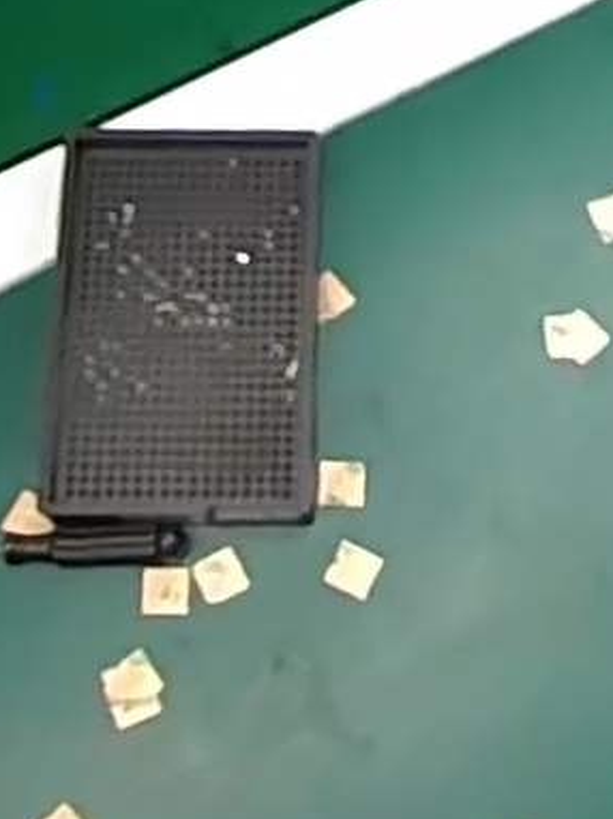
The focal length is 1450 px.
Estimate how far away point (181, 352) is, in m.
0.497
